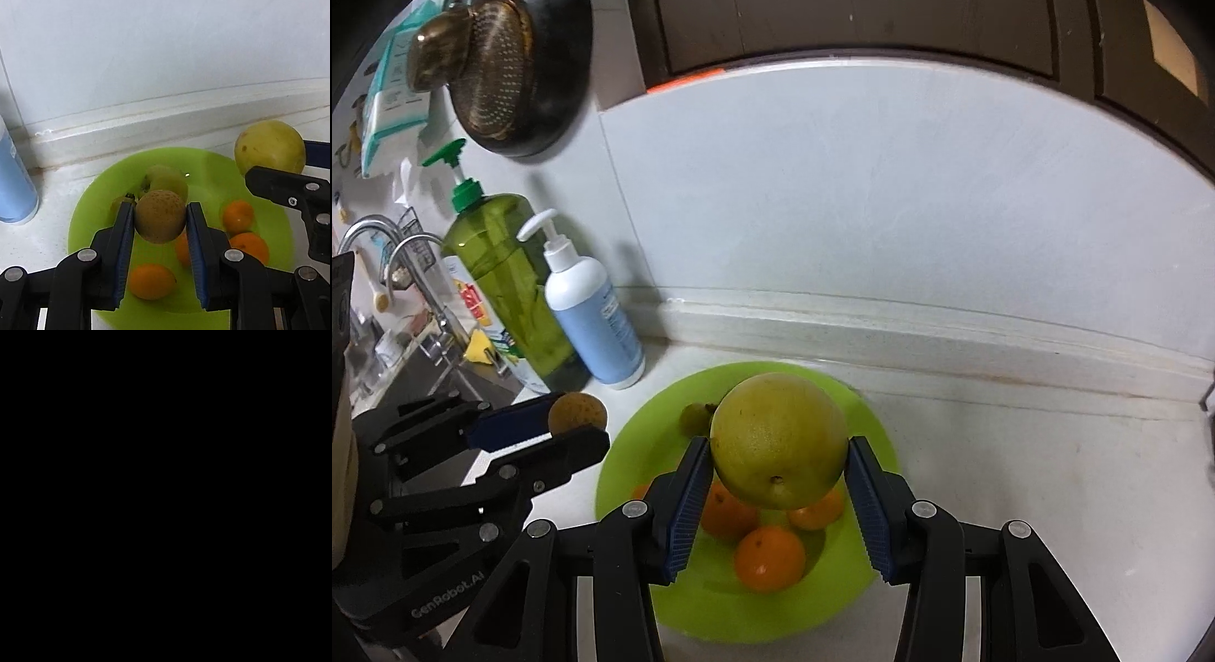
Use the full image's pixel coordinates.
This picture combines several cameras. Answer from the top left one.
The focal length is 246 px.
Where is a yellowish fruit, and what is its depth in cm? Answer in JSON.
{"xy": [167, 179], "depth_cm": 22.9}
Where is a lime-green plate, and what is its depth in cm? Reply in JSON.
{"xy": [98, 207], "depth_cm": 24.1}
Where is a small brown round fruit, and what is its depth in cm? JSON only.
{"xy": [161, 216], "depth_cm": 10.8}
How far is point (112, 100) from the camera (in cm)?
28.3
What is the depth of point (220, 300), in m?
0.066
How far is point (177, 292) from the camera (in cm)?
19.0
